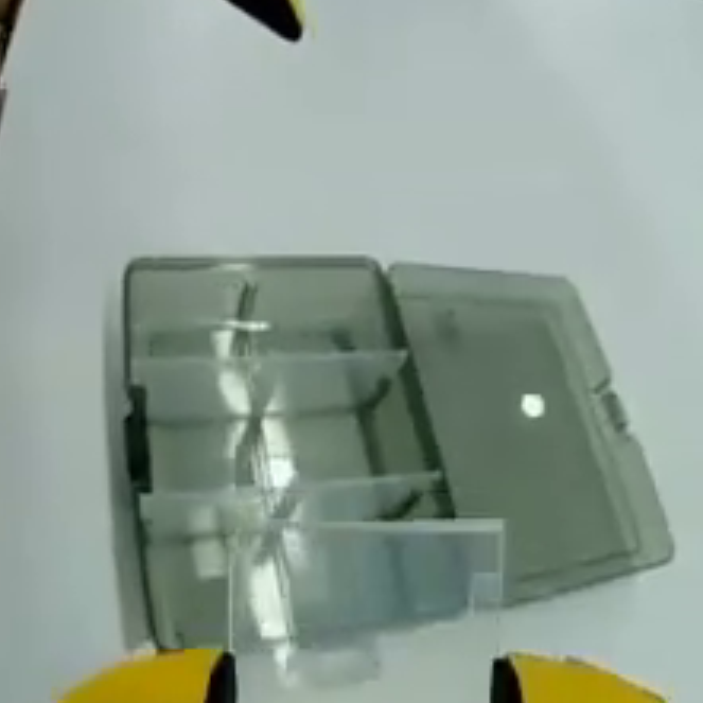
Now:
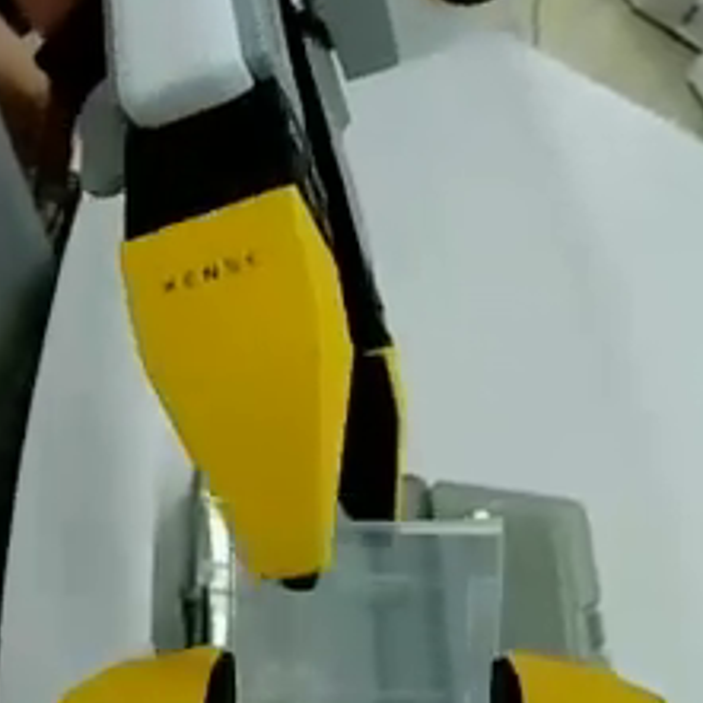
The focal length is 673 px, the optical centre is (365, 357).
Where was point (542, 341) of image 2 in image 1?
[502, 150]
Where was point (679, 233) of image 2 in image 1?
[636, 52]
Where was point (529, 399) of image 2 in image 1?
[498, 201]
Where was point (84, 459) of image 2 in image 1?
[30, 319]
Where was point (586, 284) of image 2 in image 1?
[542, 98]
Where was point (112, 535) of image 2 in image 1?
[65, 384]
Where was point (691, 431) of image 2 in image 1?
[686, 221]
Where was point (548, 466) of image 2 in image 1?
[531, 261]
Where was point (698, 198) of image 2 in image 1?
[652, 23]
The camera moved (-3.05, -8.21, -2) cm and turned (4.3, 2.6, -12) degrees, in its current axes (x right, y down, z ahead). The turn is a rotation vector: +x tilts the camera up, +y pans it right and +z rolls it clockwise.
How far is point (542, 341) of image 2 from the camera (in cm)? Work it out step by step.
Match in image 1: (502, 150)
Lens distortion: too large to triangulate
Depth: about 50.5 cm
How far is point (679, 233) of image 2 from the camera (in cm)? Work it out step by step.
Match in image 1: (636, 52)
Lens distortion: too large to triangulate
Depth: about 72.0 cm
